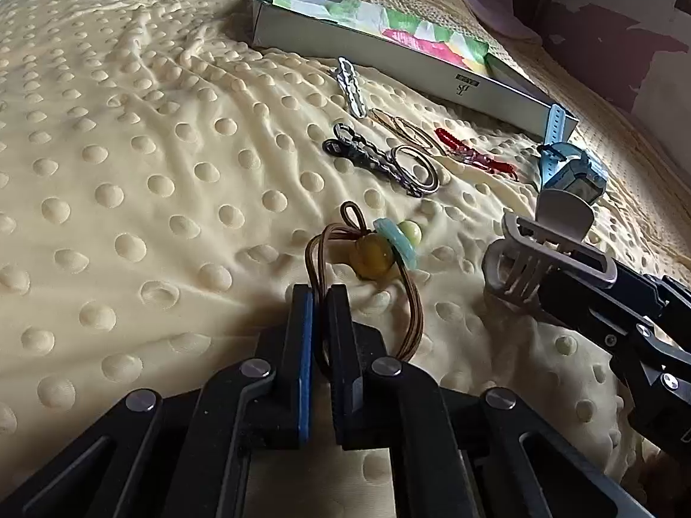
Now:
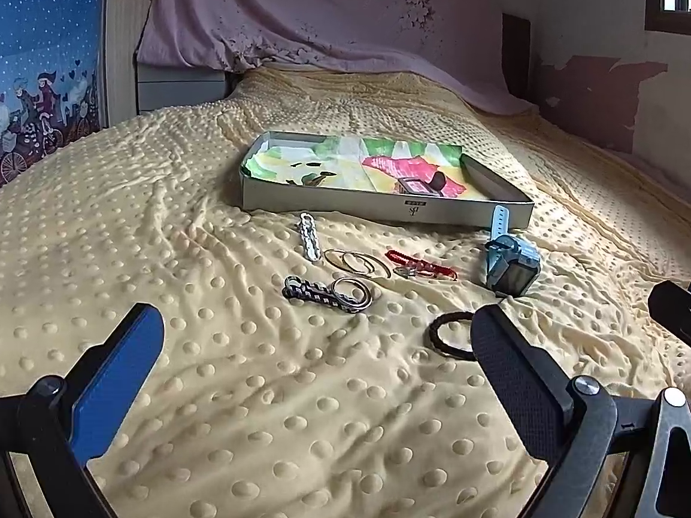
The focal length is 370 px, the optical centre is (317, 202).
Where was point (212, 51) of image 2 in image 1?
out of view
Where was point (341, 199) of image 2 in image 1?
[382, 53]
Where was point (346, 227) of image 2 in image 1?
[386, 89]
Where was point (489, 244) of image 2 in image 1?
[542, 148]
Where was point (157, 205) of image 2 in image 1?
[137, 29]
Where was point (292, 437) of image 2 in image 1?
hidden
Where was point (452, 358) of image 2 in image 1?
hidden
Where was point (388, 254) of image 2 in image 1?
[437, 132]
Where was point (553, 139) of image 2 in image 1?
[554, 74]
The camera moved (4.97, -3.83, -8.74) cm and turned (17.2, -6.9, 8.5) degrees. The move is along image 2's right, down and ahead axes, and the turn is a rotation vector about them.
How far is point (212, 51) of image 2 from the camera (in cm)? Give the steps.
Same point in image 1: out of view, so can't triangulate
Depth ≈ 135.9 cm
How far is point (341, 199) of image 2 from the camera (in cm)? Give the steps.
Same point in image 1: (382, 53)
Lens distortion: too large to triangulate
Depth ≈ 37.5 cm
